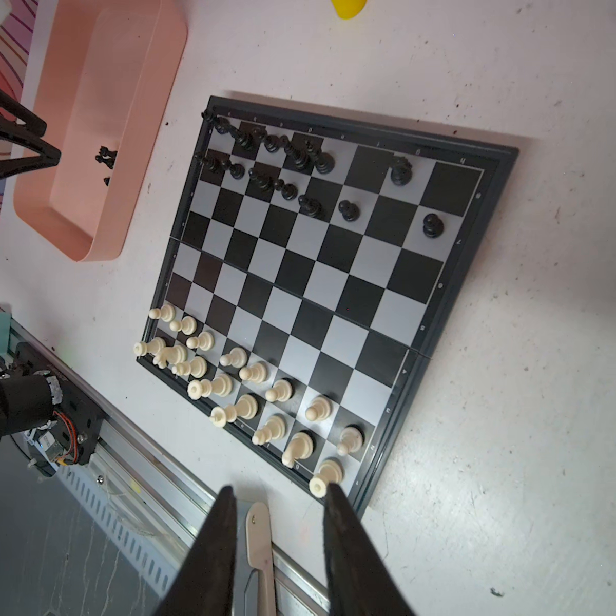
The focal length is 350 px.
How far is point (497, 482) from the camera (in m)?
0.218
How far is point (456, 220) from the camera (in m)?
0.214
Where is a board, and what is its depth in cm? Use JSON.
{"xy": [329, 293], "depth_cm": 25.3}
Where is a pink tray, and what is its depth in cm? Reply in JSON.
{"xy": [117, 43], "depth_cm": 40.8}
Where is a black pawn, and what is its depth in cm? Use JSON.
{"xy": [432, 221], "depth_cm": 21.3}
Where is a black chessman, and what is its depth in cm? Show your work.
Position in the image: (322, 159)
Opposite edges: (306, 142), (331, 170)
Size in pixels = √((331 - 306)² + (170 - 142)²) = 38 px
True size ≈ 2.6 cm
Depth = focal length · true size / size in pixels = 350 · 2.6 / 38 = 23.9 cm
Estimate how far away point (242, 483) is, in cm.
31.3
